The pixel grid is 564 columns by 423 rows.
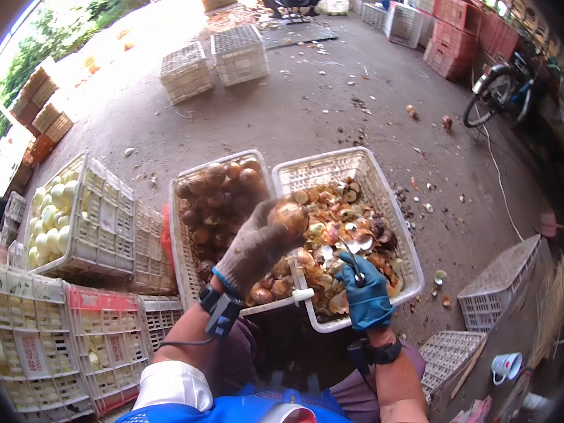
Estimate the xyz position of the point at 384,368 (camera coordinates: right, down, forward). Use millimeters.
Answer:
(177, 271, 270)

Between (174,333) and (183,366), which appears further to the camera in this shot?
(174,333)

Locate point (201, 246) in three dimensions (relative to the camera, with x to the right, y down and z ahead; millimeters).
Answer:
(-296, 125, 750)

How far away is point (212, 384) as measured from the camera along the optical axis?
0.290 meters

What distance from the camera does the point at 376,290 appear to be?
1.049 ft

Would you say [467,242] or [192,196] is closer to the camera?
[192,196]

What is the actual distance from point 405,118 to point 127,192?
1.513 m

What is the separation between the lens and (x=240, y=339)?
398 millimetres

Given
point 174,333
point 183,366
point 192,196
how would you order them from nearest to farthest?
point 183,366, point 174,333, point 192,196

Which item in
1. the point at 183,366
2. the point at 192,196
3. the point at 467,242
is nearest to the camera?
the point at 183,366

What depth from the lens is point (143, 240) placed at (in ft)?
2.268

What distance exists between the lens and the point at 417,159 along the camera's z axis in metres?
1.012

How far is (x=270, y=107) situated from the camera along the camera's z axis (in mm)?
1196

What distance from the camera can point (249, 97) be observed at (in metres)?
1.228

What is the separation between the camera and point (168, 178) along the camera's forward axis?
102.6 centimetres

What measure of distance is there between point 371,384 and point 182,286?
561mm

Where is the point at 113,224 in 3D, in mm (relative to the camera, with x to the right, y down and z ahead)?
(-527, 34, 525)

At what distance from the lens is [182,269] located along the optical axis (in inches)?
23.90

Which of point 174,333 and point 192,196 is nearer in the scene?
point 174,333

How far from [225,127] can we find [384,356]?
124.1 centimetres

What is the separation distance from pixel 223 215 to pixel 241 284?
0.487m

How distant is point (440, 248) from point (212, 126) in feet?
4.524

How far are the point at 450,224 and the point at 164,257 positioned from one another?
52.73 inches
